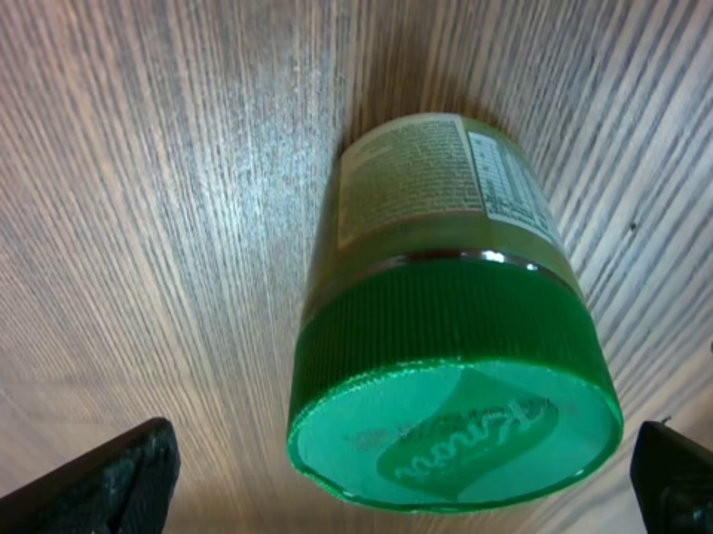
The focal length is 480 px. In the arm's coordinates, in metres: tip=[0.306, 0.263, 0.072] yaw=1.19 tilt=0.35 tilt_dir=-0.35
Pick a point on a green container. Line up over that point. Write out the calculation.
Green container: at (455, 414)
Spot straight below the gripper: (404, 442)
Error right in the picture ~ 0.009 m
Error up in the picture ~ 0.014 m
Picture right, in the arm's axes = (cos(yaw), sin(yaw)) = (cos(1.19), sin(1.19)) = (0.372, 0.928)
Picture up, in the arm's axes = (-sin(yaw), cos(yaw)) = (-0.928, 0.372)
Move = error right * picture right + error up * picture up = 0.009 * (0.372, 0.928) + 0.014 * (-0.928, 0.372) = (-0.010, 0.014) m
New position = tip + move = (0.306, 0.263) + (-0.010, 0.014) = (0.296, 0.277) m
Distance to move = sqrt((-0.010)**2 + 0.014**2) = 0.017 m
Already lined up (within 0.02 m)? 0.017 < 0.02, so yes
